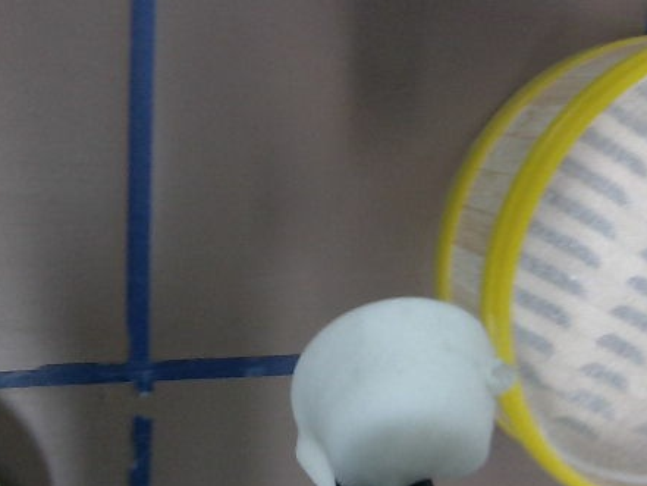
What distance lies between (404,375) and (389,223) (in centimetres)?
18.0

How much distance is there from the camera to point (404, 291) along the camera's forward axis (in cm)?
33.7

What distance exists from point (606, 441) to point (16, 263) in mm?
265

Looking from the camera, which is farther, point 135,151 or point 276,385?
point 276,385

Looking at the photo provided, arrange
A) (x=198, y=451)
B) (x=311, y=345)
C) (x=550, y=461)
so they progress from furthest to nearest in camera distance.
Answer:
1. (x=198, y=451)
2. (x=550, y=461)
3. (x=311, y=345)

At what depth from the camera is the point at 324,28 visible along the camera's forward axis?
1.008ft

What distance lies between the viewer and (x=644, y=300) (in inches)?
11.46

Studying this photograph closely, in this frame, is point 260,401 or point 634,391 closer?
point 634,391

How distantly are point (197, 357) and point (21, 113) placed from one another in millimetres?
131

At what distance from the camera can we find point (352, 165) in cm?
32.1

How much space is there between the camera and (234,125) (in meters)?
0.304

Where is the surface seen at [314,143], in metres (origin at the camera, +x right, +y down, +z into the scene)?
(-0.004, -0.046, 0.315)

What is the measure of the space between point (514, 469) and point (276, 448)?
135 mm

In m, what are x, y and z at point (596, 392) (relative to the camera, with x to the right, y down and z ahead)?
(0.118, 0.065, 0.291)

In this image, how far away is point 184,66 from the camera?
0.295 meters

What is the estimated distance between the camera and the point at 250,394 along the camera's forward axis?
1.076 feet

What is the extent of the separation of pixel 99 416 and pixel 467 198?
0.648ft

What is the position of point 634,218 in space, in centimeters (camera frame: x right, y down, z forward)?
(13.1, -1.1, 28.5)

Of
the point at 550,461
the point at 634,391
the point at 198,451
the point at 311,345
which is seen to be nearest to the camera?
the point at 311,345

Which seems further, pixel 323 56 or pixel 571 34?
pixel 571 34

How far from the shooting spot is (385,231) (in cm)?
33.1

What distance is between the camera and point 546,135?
0.269 meters

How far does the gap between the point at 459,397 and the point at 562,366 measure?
0.150 m
